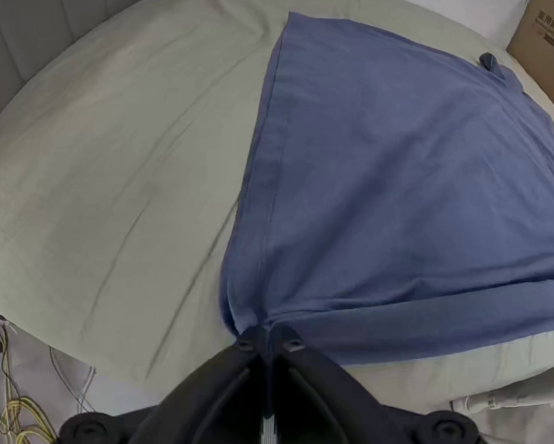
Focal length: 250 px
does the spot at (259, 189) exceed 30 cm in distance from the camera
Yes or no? no
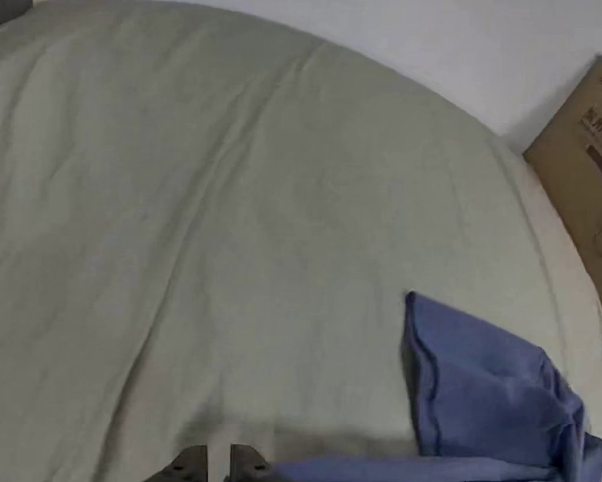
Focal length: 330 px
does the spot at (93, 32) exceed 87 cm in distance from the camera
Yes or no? no
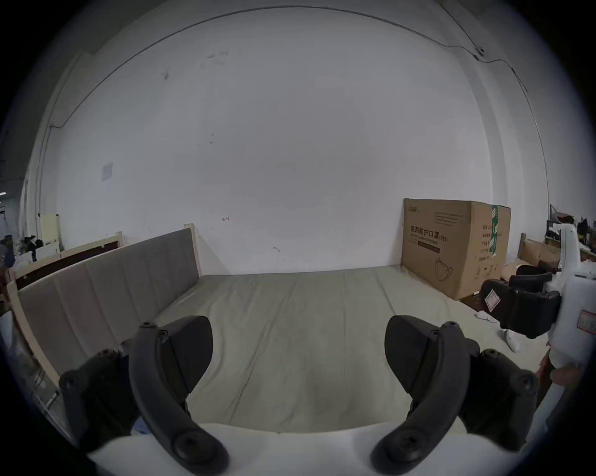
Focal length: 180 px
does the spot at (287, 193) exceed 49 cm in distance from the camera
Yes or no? yes
